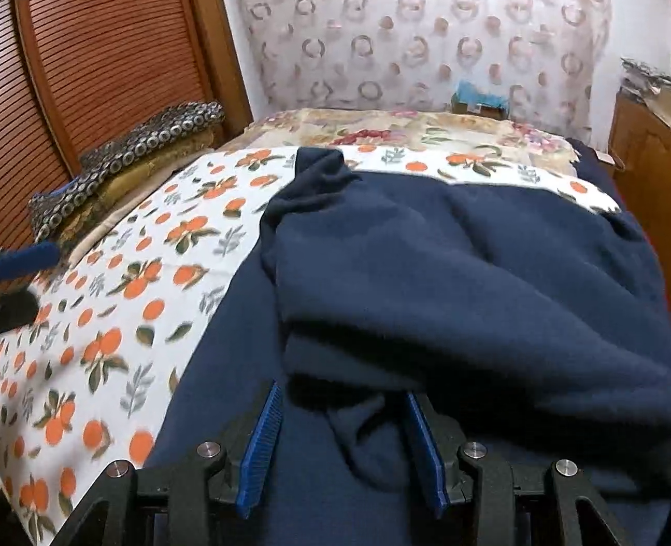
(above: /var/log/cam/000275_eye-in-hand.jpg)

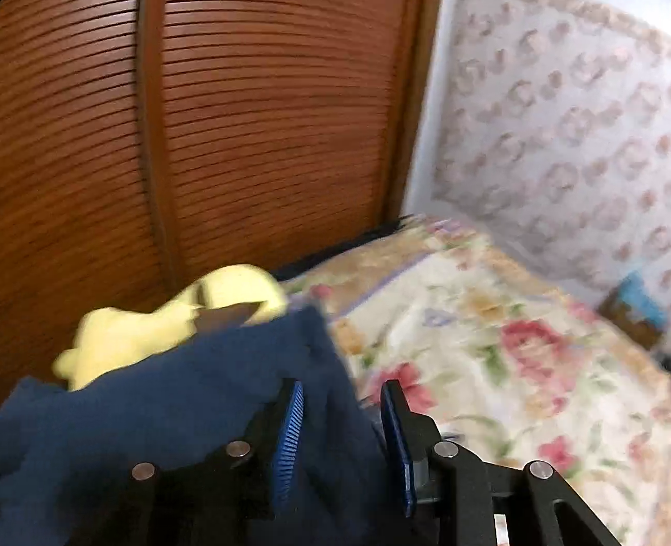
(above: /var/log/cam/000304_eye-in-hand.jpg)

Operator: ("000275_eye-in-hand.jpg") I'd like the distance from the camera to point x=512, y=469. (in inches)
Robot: 2.3 in
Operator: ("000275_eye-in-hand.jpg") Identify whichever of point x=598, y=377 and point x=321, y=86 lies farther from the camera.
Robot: point x=321, y=86
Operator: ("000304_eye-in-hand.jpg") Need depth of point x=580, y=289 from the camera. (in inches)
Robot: 46.7 in
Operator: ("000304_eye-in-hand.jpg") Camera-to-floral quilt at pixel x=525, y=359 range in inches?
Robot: 22.8 in
